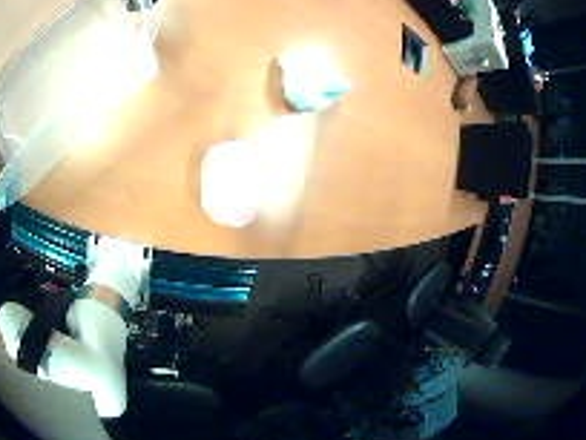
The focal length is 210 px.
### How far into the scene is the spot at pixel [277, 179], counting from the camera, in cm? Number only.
43.2

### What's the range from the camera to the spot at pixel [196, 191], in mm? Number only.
374

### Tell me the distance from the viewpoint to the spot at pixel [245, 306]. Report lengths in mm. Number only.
558

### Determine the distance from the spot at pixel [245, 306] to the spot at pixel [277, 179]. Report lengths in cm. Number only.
33.9

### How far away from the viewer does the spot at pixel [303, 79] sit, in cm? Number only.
30.4

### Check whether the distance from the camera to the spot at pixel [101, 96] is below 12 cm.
no

